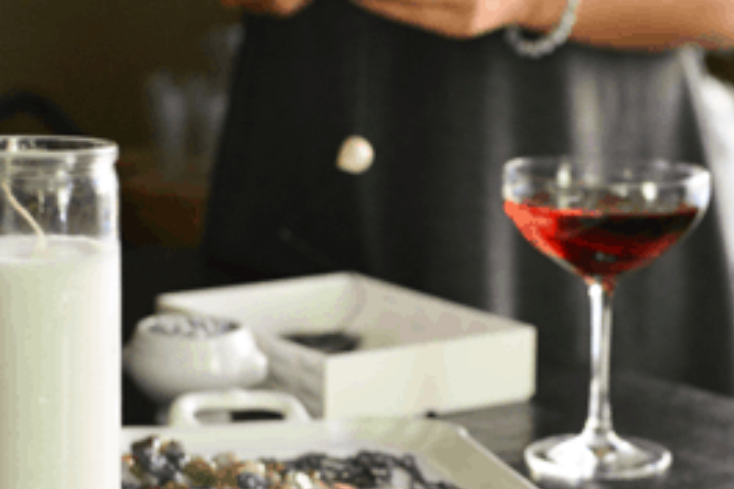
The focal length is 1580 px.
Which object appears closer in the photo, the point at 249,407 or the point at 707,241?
the point at 249,407

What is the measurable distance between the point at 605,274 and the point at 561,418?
0.14 metres

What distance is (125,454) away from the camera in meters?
1.06

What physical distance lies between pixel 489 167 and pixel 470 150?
0.03 m

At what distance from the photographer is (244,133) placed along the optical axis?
2.07 meters

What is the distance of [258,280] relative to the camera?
5.57 ft

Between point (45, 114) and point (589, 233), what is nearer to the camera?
point (589, 233)

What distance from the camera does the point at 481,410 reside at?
1.28 metres

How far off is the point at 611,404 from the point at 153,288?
1.83ft

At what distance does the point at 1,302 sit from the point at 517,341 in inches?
27.5

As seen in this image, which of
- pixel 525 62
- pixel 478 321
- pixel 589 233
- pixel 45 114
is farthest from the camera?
pixel 45 114

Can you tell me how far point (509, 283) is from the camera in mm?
1887

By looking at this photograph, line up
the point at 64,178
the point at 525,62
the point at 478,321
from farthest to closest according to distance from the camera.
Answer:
the point at 525,62 → the point at 478,321 → the point at 64,178

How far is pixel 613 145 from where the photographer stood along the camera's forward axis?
1931 mm

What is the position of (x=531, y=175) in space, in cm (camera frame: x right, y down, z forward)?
(12, -5, 119)

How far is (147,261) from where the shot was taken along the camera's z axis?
6.03ft

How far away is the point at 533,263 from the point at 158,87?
1.39 metres

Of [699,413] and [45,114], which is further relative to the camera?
[45,114]

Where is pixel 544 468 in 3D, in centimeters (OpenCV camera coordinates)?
(13, 16, 110)

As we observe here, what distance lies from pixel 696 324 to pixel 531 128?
0.34m

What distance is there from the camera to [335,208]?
76.1 inches

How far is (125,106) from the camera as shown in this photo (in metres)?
3.13

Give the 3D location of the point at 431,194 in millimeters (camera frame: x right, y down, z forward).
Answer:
(77, -58, 1869)
